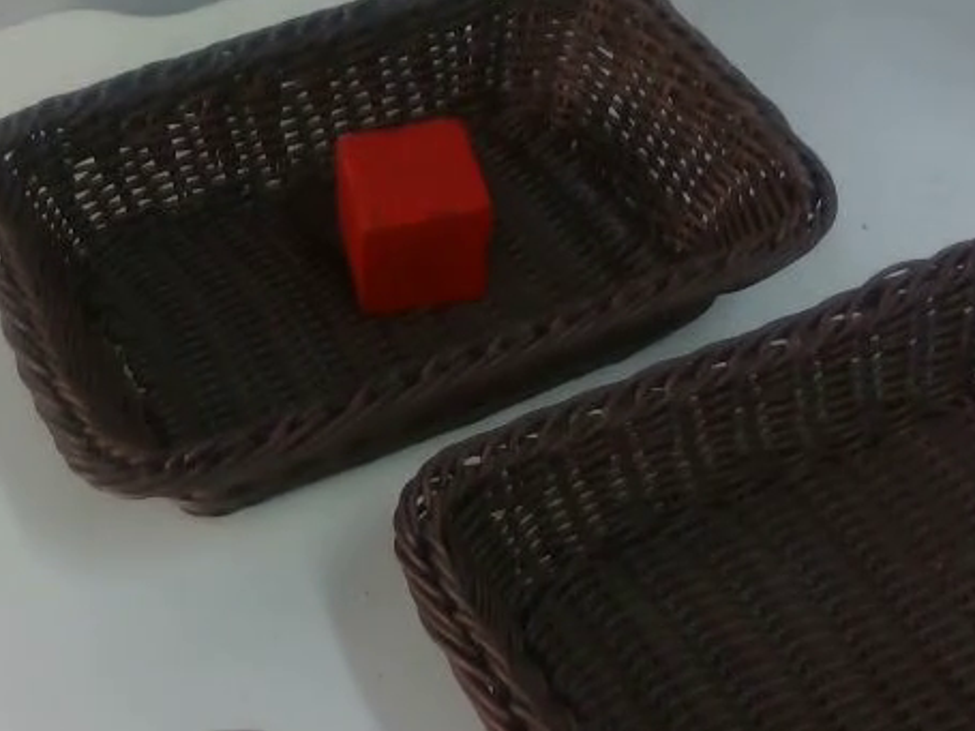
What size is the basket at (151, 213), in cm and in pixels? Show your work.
True size ~ 29.4 cm
Edges: (16, 351), (746, 82)
Size in the image = sqrt((746 - 16)**2 + (351 - 82)**2) = 778 px
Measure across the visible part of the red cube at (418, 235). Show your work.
True size ~ 6.8 cm
Edges: (401, 127), (429, 305)
Size in the image = sqrt((429 - 401)**2 + (305 - 127)**2) = 180 px
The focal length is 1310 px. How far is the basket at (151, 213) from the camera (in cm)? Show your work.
Distance = focal length * true size / size in the image = 1310 * 29.4 / 778 = 49.5 cm
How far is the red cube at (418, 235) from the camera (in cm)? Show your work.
Distance = focal length * true size / size in the image = 1310 * 6.8 / 180 = 49.5 cm
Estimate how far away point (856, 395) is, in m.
0.464
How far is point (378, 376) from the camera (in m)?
0.434
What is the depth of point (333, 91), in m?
0.548
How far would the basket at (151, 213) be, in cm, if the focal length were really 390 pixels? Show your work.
Distance = focal length * true size / size in the image = 390 * 29.4 / 778 = 14.7 cm
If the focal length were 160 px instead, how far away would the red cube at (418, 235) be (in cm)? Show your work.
Distance = focal length * true size / size in the image = 160 * 6.8 / 180 = 6.0 cm
